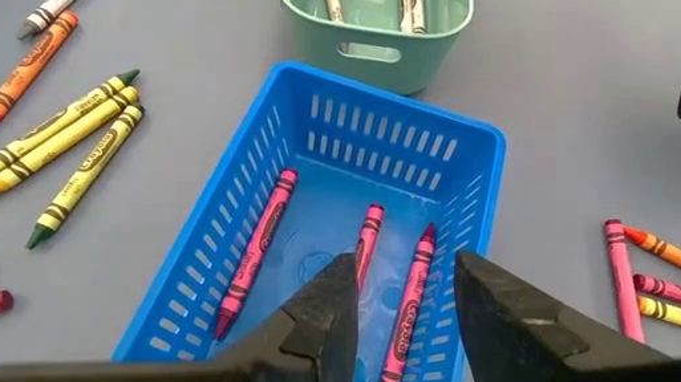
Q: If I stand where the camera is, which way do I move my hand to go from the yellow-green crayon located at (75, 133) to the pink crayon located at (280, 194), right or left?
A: right
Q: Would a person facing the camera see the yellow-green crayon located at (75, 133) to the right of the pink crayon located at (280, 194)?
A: yes
